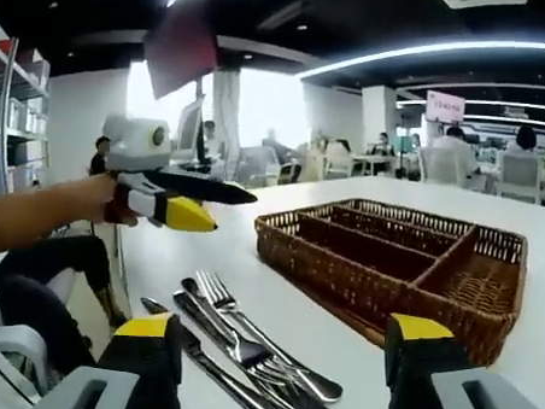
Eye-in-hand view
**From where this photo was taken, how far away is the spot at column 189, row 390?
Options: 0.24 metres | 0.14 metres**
0.14 metres

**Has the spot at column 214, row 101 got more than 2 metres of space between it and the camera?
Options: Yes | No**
Yes

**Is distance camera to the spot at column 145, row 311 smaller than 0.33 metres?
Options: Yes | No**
Yes

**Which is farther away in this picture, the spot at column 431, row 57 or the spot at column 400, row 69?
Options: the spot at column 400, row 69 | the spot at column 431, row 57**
the spot at column 400, row 69

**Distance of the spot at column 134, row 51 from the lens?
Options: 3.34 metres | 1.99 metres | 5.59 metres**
3.34 metres

